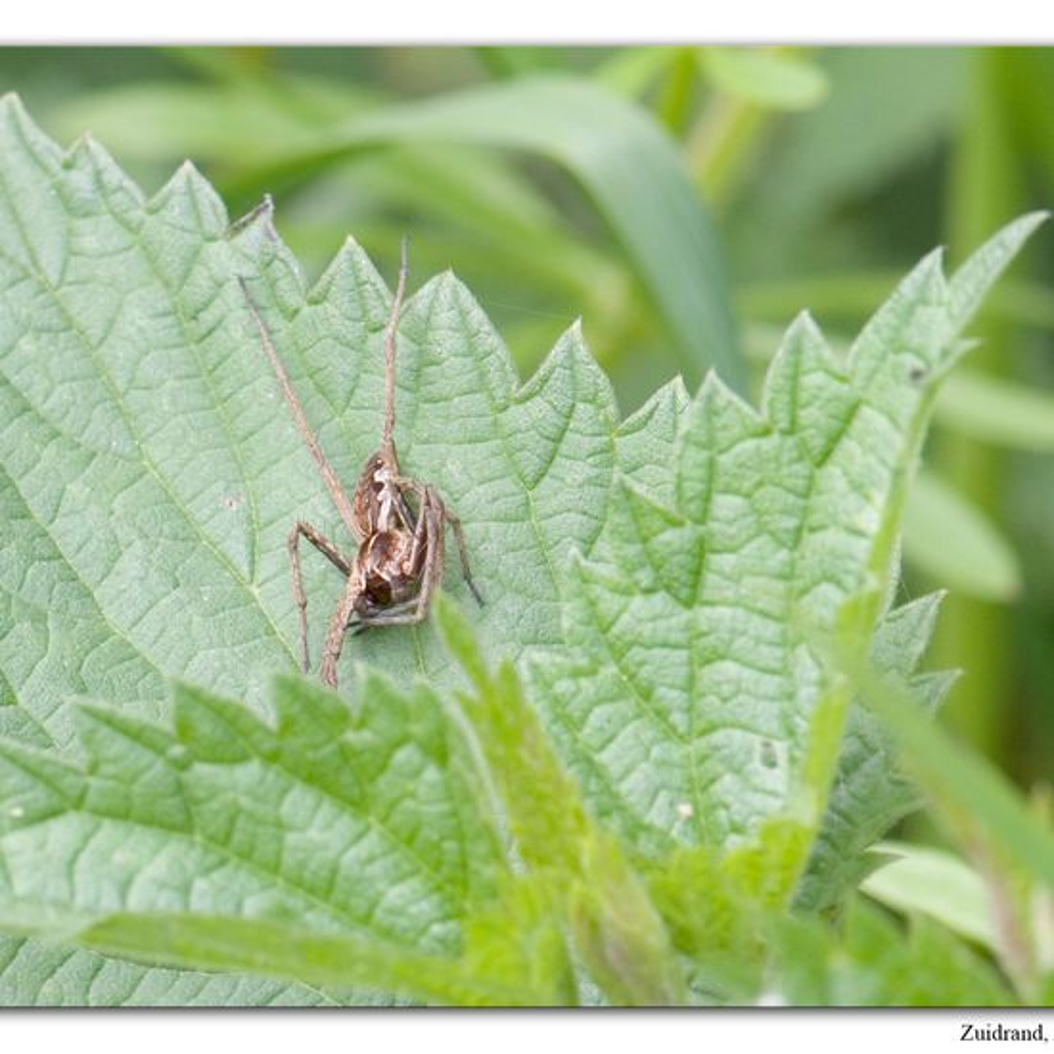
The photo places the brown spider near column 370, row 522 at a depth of 22 centimetres.
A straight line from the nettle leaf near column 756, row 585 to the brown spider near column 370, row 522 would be 4 centimetres long.
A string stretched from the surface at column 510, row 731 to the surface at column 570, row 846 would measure 1 centimetre.
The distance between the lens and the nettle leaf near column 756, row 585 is 20 centimetres.
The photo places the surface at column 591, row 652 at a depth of 20 centimetres.
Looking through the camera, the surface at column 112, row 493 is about 23 centimetres away.
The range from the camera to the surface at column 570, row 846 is 18 centimetres.
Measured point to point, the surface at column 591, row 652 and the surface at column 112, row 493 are 5 centimetres apart.
